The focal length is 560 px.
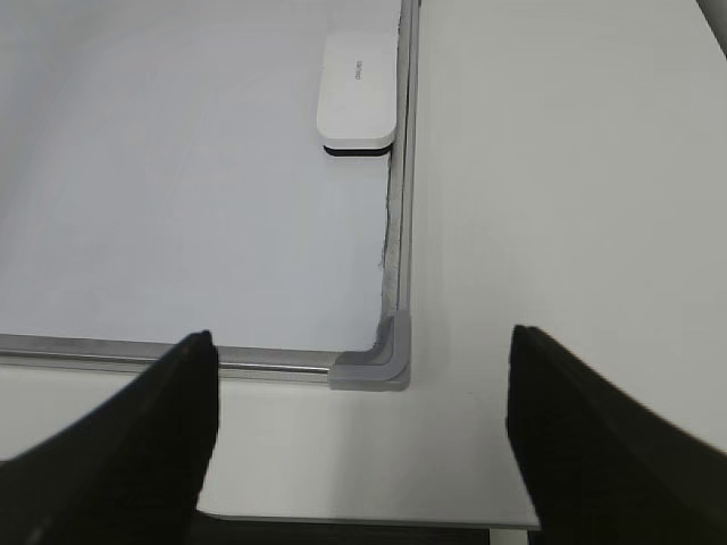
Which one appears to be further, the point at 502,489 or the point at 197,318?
the point at 197,318

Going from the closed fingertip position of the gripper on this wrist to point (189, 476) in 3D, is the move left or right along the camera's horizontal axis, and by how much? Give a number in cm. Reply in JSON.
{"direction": "left", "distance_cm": 3.1}

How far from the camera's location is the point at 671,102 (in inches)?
17.70

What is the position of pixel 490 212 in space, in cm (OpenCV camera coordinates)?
(8.8, -2.8, 39.7)

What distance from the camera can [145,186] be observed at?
423mm

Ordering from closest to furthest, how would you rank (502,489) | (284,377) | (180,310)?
(502,489)
(284,377)
(180,310)

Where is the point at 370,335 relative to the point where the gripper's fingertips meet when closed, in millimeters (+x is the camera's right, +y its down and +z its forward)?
(4, 26, 219)

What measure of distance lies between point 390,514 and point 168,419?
232mm

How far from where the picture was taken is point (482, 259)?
1.230 ft

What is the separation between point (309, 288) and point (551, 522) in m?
0.273

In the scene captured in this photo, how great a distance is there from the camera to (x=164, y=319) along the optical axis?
0.356 m

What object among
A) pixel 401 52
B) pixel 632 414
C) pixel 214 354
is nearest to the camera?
pixel 632 414

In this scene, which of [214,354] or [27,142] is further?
[27,142]

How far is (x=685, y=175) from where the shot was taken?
40.6 centimetres

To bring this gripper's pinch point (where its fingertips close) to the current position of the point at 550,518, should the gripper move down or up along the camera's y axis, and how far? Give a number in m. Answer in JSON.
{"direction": "down", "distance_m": 0.022}

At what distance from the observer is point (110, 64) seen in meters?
0.512

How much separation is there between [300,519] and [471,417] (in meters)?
0.107

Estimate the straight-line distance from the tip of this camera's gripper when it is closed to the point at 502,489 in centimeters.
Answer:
21.1

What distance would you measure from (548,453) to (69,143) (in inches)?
18.24

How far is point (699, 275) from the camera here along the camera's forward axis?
1.173ft

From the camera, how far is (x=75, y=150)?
450mm

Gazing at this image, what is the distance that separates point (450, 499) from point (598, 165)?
10.35 inches

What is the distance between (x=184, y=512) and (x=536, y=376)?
68 millimetres

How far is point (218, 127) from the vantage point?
456 mm

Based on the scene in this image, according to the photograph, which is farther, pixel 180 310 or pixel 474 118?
pixel 474 118

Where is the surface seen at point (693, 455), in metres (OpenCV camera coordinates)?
(0.043, 0.027, 0.075)

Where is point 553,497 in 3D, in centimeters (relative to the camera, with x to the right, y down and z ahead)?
(3.3, 4.3, 9.9)
